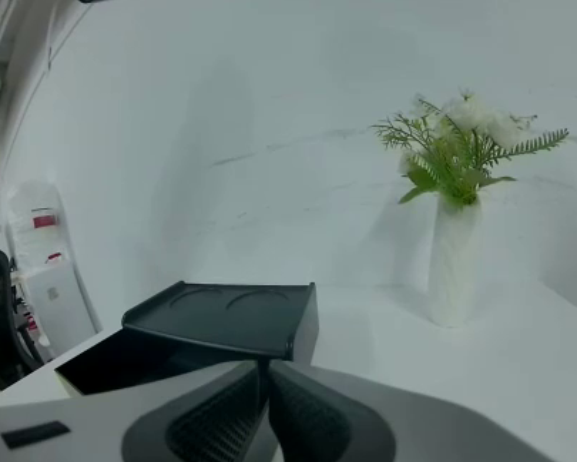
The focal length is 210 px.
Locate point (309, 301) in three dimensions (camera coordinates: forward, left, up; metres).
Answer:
(0.240, -0.026, -0.081)

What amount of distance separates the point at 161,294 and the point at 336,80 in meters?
0.498

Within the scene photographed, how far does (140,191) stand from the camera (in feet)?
1.877

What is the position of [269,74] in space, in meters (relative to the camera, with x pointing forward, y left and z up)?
(0.417, 0.032, 0.334)

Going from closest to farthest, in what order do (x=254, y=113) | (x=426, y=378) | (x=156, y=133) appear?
1. (x=426, y=378)
2. (x=254, y=113)
3. (x=156, y=133)

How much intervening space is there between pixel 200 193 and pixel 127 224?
34.6cm

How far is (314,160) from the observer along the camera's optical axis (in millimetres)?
426

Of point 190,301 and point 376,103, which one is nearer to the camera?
point 190,301

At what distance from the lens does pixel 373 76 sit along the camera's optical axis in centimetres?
36.6

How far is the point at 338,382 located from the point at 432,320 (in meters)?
0.289

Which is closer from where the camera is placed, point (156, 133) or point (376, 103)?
point (376, 103)

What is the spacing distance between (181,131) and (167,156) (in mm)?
78

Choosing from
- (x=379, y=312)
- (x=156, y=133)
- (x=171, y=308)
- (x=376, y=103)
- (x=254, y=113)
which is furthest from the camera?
(x=156, y=133)

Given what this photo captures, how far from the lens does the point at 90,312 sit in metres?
0.848

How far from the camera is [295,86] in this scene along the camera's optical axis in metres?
0.409

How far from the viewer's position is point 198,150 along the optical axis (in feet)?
1.616

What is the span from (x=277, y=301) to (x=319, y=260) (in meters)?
0.212

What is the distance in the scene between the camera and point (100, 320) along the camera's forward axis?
32.51 inches

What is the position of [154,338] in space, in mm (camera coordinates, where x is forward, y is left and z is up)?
(207, 159, -126)

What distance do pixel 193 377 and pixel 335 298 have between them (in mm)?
359

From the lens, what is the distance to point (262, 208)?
0.472 metres

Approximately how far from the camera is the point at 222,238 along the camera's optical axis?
0.514 metres

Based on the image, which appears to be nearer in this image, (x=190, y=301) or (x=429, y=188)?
(x=429, y=188)
